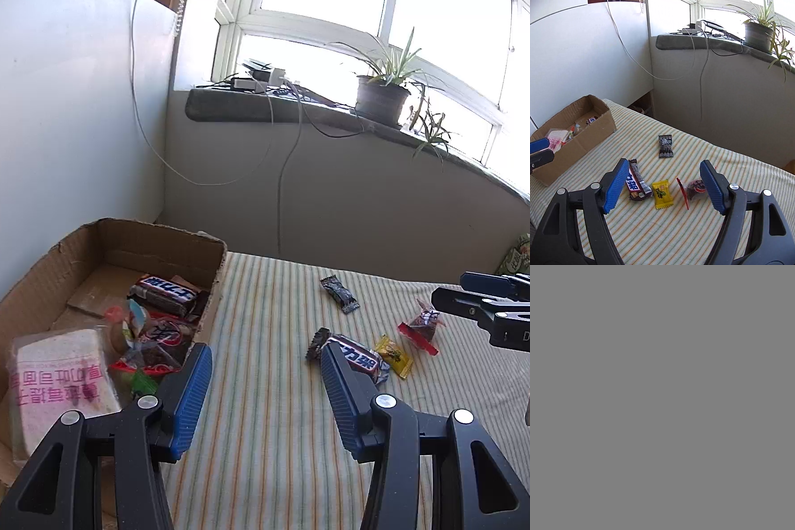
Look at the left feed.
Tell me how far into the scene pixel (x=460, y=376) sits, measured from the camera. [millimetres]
approximately 242 millimetres
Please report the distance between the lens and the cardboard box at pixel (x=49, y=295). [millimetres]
approximately 208 millimetres
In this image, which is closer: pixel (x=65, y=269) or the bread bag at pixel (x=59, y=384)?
the bread bag at pixel (x=59, y=384)
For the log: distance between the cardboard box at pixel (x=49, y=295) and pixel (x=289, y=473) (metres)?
approximately 0.266 metres
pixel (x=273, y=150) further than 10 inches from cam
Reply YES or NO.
YES
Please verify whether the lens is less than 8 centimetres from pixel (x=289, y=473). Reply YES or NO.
NO
